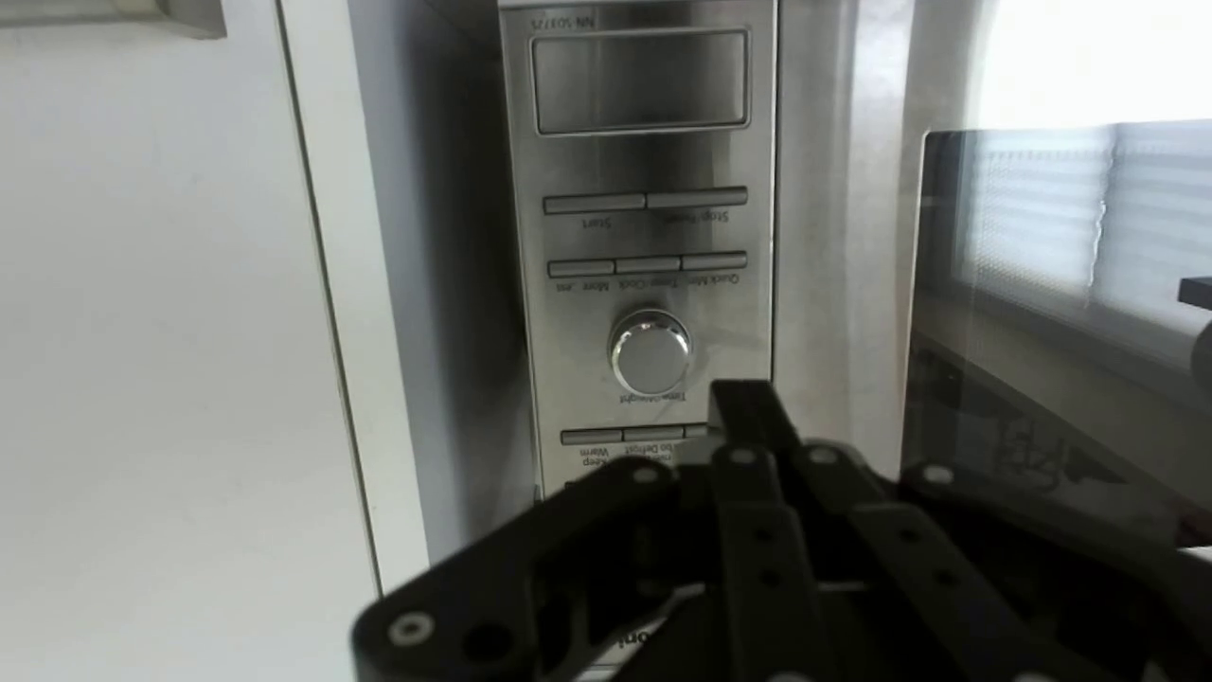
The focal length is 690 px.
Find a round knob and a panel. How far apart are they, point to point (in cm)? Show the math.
Round knob: pixel (652, 356), depth ≈ 23.6 cm
Panel: pixel (652, 162), depth ≈ 22.5 cm
Offset in the image plane ≈ 6.3 cm
Depth offset = 23.6 - 22.5 = 1.1 cm
Straight-line distance = sqrt(offset in the image plane^2 + depth offset^2) = sqrt(6.3^2 + 1.1^2) = 6.4 cm
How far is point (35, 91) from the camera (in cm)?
20.1
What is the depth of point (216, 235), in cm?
21.5
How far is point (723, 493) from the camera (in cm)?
11.2
